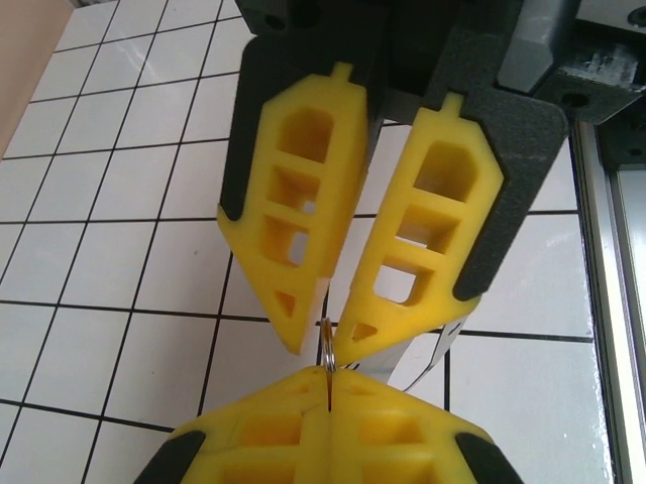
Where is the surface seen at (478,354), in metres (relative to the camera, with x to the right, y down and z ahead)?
(0.117, 0.082, 0.294)

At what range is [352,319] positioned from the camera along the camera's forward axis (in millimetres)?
88

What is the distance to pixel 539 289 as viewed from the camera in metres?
0.299

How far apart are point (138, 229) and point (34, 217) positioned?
0.551ft

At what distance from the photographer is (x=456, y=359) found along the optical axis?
0.297 m

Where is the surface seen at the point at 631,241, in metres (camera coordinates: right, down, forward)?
(0.231, -0.002, 0.294)

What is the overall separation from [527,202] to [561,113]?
0.016 m

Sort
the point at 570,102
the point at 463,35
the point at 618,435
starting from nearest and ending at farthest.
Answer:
the point at 463,35, the point at 570,102, the point at 618,435

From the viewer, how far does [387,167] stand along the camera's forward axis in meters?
0.376

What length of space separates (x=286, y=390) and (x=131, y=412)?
1.125 ft

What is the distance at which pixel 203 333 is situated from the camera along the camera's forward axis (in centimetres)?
36.4

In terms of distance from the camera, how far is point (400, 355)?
30.5cm

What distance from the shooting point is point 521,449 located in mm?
265

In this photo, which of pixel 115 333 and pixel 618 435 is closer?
pixel 618 435

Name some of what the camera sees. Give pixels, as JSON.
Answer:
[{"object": "keyring", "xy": [328, 346]}]

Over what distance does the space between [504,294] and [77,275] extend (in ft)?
1.406

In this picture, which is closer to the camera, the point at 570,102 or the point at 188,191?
the point at 570,102

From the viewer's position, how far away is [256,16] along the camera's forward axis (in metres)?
0.101
